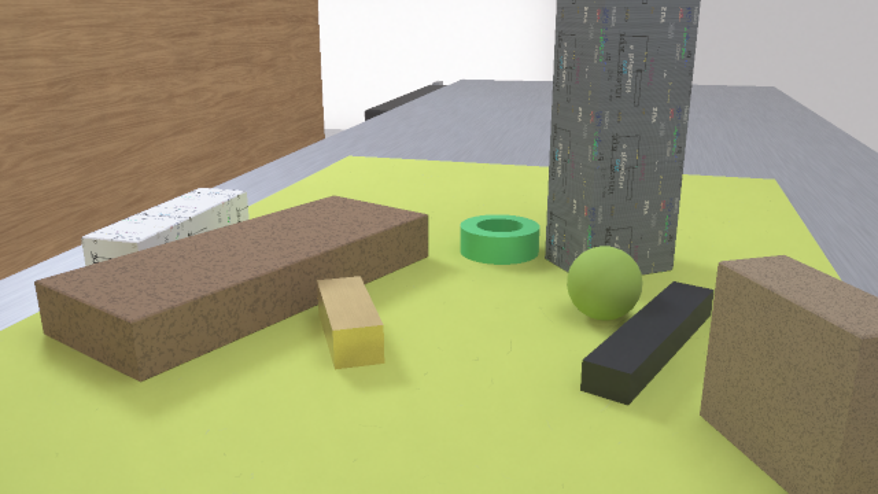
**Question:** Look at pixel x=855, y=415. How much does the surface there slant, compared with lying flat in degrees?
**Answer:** 90°

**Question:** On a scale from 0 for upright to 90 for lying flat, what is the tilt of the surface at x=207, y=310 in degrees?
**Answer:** 0°

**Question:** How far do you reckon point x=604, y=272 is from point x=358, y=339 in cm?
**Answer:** 13.1cm

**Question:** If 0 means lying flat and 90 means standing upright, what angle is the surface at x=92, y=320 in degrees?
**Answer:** 90°

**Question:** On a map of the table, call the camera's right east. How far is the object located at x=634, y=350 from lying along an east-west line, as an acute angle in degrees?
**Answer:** 54°

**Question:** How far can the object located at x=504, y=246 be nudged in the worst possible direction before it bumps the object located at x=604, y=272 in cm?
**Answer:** 7.5cm

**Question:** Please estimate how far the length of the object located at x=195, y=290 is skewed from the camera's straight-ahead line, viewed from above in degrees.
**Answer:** 36°

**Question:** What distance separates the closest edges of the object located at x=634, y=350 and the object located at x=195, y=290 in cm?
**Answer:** 16.2cm

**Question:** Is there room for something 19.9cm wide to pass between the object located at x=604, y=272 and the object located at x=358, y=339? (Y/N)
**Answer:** N

